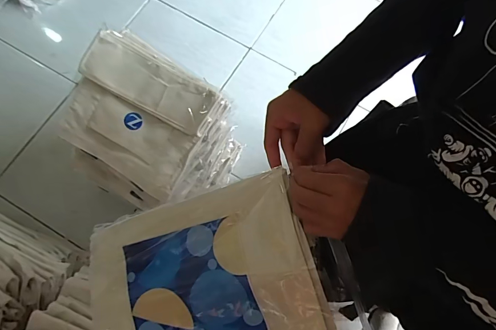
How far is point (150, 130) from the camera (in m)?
0.642
